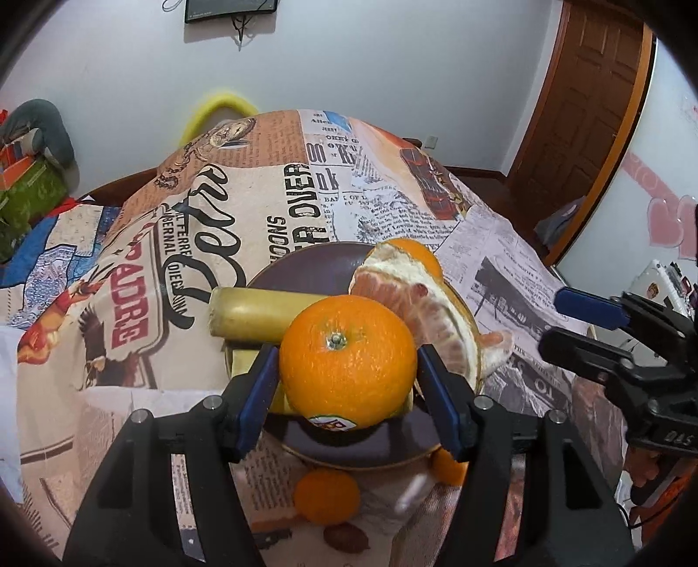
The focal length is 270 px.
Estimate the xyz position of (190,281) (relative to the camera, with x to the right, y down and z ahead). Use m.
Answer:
(-0.149, 0.001, 0.220)

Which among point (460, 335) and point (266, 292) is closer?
point (460, 335)

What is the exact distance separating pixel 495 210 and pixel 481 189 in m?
0.260

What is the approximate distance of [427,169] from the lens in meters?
0.481

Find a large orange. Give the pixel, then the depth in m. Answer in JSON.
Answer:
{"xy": [348, 360], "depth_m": 0.096}

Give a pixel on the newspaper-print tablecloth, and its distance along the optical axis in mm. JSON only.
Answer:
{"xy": [244, 210], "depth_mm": 313}

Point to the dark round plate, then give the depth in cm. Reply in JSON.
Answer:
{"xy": [314, 266], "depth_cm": 23.2}

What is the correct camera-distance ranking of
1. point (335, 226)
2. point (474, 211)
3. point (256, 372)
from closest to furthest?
point (256, 372) → point (335, 226) → point (474, 211)

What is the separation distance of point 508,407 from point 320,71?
4.665 feet

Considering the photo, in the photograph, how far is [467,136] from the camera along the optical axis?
1597 mm

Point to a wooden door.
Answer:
[580, 109]

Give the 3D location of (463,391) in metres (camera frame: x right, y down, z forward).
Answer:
(0.039, 0.038, 0.081)

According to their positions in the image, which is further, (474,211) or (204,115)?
(204,115)

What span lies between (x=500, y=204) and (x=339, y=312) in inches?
79.45

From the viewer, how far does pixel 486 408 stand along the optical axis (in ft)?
0.229

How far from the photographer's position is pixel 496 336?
7.23 inches

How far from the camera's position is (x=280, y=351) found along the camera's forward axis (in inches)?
4.38

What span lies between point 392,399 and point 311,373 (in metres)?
0.033

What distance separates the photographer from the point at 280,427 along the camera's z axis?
0.141 m

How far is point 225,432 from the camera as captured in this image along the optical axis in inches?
2.58

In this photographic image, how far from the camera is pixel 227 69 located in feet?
2.724
